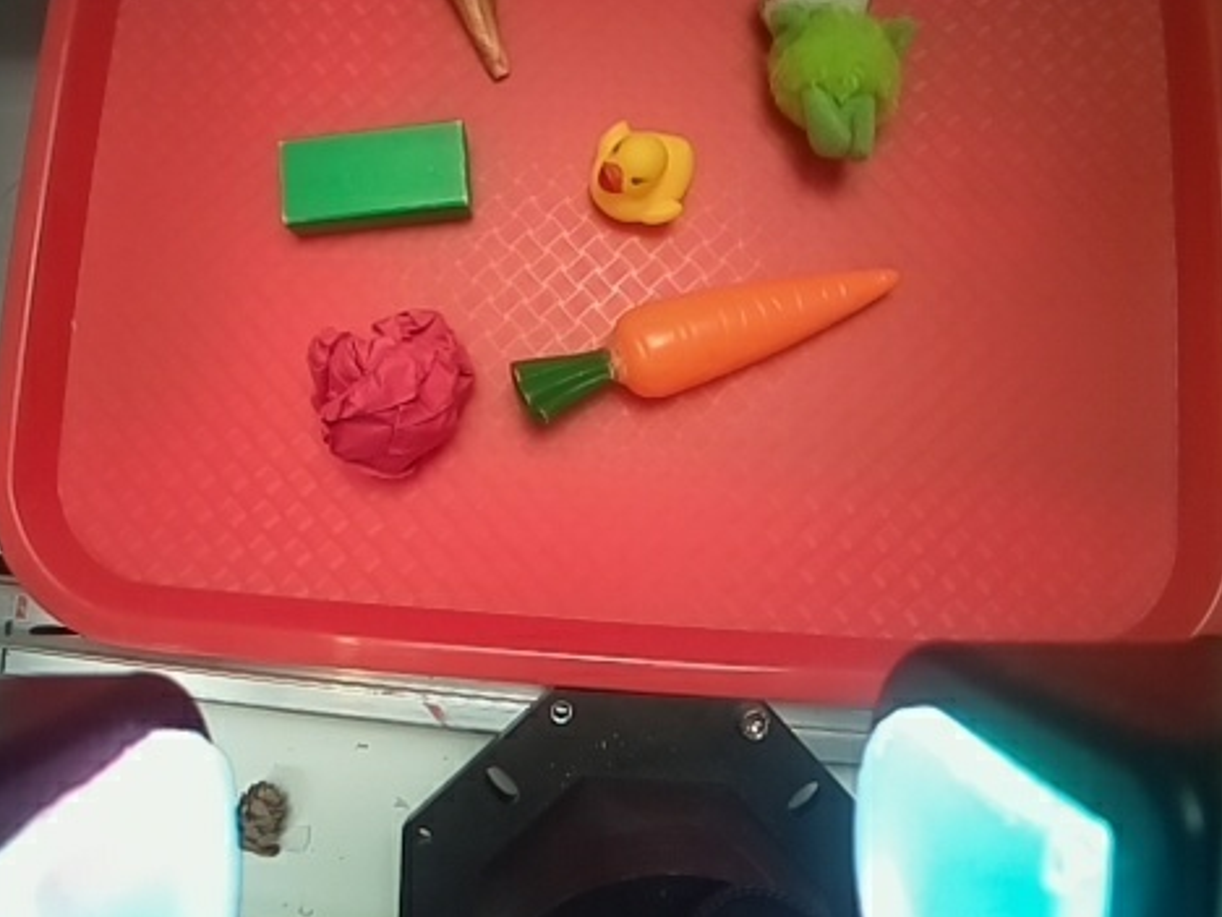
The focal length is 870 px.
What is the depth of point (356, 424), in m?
0.247
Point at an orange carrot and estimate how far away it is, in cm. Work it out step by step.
Location: (719, 338)
Opposite edges: (514, 387), (887, 294)
Apparent span = sqrt((887 - 514)**2 + (387 - 294)**2) = 384 px
Physical span ~ 12.4 cm
Depth = focal length * physical span / apparent span = 870 * 12.4 / 384 = 28.1 cm
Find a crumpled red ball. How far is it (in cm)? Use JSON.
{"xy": [387, 390], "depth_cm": 24.3}
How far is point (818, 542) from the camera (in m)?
0.275
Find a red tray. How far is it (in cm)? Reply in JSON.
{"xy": [87, 539], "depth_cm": 28.7}
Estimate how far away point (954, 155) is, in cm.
28.6
